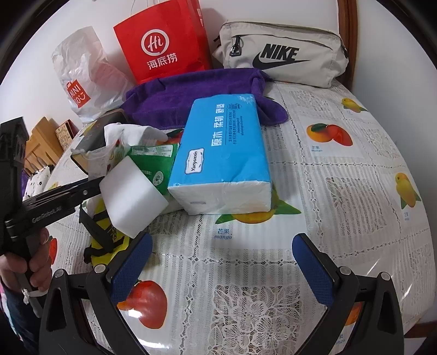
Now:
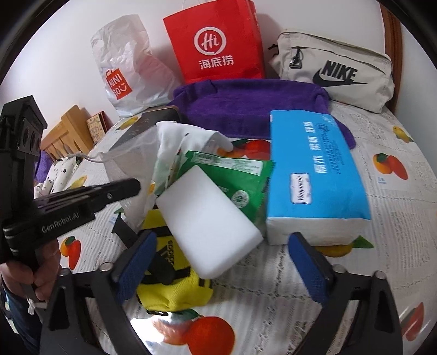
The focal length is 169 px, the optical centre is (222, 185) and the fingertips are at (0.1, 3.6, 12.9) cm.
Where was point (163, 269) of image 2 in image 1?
[109, 243]
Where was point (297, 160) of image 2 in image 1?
[198, 138]
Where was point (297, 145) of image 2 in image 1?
[203, 125]
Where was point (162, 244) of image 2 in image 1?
[108, 223]
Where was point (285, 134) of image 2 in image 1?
[197, 118]
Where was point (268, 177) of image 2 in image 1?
[174, 157]
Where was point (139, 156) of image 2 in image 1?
[94, 156]
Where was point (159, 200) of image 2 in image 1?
[101, 189]
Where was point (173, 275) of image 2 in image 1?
[113, 245]
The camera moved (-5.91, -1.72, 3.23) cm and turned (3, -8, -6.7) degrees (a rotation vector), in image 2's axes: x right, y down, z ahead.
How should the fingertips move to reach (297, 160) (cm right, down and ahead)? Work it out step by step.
Match in image 1: (198, 138)
Lens distortion: too large to triangulate
Estimated depth ~ 13.2 cm
Right of the camera ~ 6.4 cm
Down from the camera ~ -2.2 cm
Offset = (right, down, depth) - fingertips = (6.4, -2.2, 13.2) - (0.1, 3.6, 12.9) = (6.3, -5.8, 0.3) cm
Between the fingers? no
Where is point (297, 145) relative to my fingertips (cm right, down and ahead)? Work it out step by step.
Match in image 1: (203, 125)
Lens distortion: too large to triangulate
Estimated depth ~ 14.3 cm
Right of the camera ~ 7.1 cm
Down from the camera ~ -3.8 cm
Offset = (right, down, depth) - fingertips = (7.1, -3.8, 14.3) - (0.1, 3.6, 12.9) = (7.0, -7.4, 1.4) cm
Between the fingers? no
